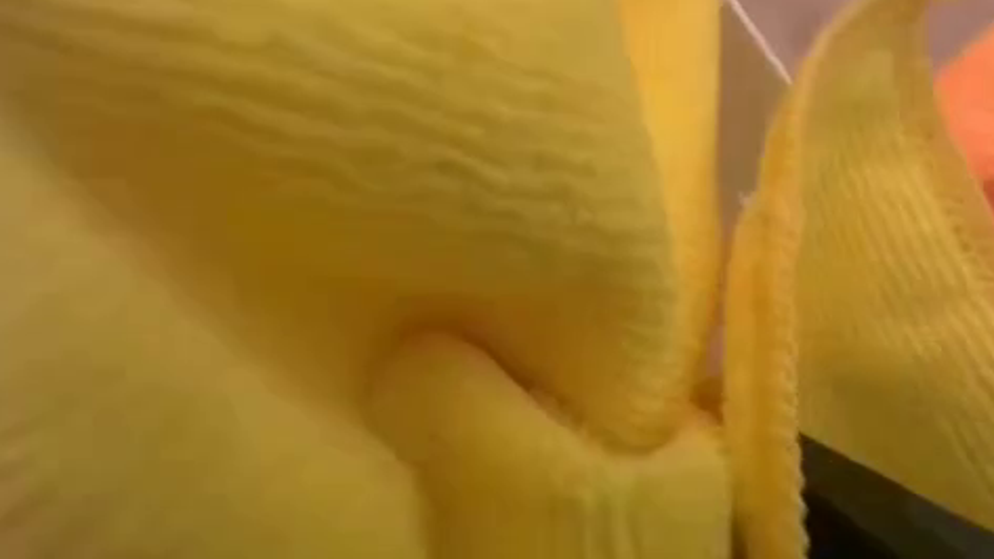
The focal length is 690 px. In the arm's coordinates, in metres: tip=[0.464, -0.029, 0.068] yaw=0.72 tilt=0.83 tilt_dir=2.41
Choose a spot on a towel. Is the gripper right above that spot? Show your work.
Towel: pixel (486, 343)
Where the gripper would land: (599, 421)
Offset right in the picture ≈ -0.010 m
Offset up in the picture ≈ -0.003 m
Picture right, in the arm's axes = (cos(yaw), sin(yaw)) = (cos(0.72), sin(0.72)) = (0.752, 0.659)
Picture up, in the arm's axes = (-sin(yaw), cos(yaw)) = (-0.659, 0.752)
Move = offset right × picture right + offset up × picture up = -0.010 × (0.752, 0.659) + (-0.003) × (-0.659, 0.752) = (-0.006, -0.009) m
New position = tip + move = (0.464, -0.029) + (-0.006, -0.009) = (0.458, -0.038) m
Distance to move = √((-0.006)² + (-0.009)²) = 0.011 m
Lined up (within 0.02 m)? 0.011 < 0.02, so yes
